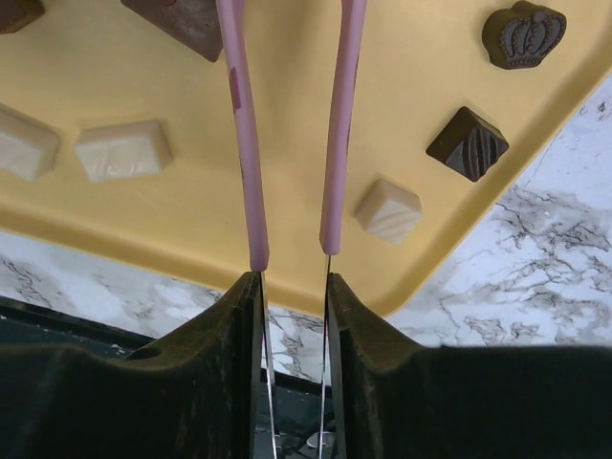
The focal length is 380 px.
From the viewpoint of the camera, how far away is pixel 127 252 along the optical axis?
201mm

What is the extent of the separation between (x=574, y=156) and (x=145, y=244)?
0.773 feet

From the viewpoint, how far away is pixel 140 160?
0.161m

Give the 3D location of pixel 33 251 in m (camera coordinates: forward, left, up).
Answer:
(0.207, 0.153, -0.011)

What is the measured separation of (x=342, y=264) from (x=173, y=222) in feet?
0.326

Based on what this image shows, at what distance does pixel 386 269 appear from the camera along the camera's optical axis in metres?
0.231

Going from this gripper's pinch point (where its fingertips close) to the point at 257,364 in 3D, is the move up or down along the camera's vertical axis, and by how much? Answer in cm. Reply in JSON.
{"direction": "down", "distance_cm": 2.1}

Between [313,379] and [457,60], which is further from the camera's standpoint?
[313,379]

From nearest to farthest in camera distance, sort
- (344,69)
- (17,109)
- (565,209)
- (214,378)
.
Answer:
1. (214,378)
2. (344,69)
3. (17,109)
4. (565,209)

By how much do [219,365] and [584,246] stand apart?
0.838 ft

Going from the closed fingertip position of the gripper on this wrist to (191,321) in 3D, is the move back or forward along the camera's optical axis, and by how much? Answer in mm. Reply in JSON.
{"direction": "back", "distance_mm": 55}

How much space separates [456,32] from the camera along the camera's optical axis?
0.154 meters

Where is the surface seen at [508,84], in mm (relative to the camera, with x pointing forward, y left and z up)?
(168, -90, 67)

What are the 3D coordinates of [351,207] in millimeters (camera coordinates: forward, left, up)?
(202, -23, 13)

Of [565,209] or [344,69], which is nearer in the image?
[344,69]

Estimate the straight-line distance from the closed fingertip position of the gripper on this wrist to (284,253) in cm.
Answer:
7.0

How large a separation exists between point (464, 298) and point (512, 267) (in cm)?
3.8

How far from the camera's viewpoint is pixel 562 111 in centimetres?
16.9

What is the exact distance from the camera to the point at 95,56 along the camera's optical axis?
14.9cm

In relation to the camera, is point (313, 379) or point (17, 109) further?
point (313, 379)

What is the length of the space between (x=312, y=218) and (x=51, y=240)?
13.4 cm

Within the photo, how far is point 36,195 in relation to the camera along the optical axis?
183 mm

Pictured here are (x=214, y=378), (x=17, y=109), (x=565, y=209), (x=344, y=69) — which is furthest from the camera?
(x=565, y=209)

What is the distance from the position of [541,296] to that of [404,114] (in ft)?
0.595

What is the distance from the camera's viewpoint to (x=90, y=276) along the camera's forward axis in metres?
0.221

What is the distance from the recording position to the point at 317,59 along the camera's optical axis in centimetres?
15.7

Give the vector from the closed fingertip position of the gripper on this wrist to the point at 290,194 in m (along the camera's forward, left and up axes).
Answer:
(0.046, 0.004, 0.039)
